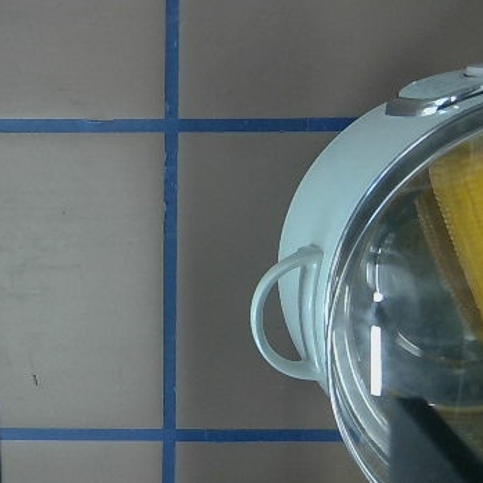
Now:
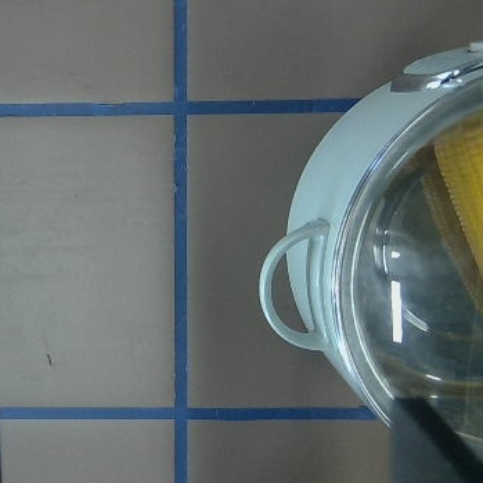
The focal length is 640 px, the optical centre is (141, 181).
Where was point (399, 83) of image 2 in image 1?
[394, 106]
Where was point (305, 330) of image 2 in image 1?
[297, 357]
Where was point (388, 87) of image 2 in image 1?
[383, 109]
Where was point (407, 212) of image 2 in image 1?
[400, 234]
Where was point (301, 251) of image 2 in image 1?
[293, 278]
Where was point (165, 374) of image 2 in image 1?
[153, 395]
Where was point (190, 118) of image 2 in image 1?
[181, 135]
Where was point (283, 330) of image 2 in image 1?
[274, 358]
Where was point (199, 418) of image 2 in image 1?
[188, 440]
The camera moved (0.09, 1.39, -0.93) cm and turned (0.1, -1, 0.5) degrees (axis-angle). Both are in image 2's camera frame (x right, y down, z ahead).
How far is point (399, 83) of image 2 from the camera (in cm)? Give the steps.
In image 1: (394, 106)
Lens distortion: small
With the camera's turn undone = (394, 106) rotated by (-0.1, 1, -0.5) degrees = (406, 104)
Disparity in y = 104 − 83 = 21 px
Pixels from centre = 104 − 181 = -77 px
Depth = (focal length × move down − pixels from centre × move ahead) ÷ disparity = (640 × 1.39 − (-77) × (-0.93)) ÷ 21 = (889.6 − 71.61) ÷ 21 = 817.99 ÷ 21 = 39.0 cm
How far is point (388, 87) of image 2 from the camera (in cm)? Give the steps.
In image 1: (383, 109)
Lens distortion: small
With the camera's turn undone = (383, 109) rotated by (-0.1, 1, -0.5) degrees = (395, 107)
Disparity in y = 107 − 87 = 20 px
Pixels from centre = 107 − 181 = -74 px
Depth = (focal length × move down − pixels from centre × move ahead) ÷ disparity = (640 × 1.39 − (-74) × (-0.93)) ÷ 20 = (889.6 − 68.82) ÷ 20 = 820.78 ÷ 20 = 41.0 cm
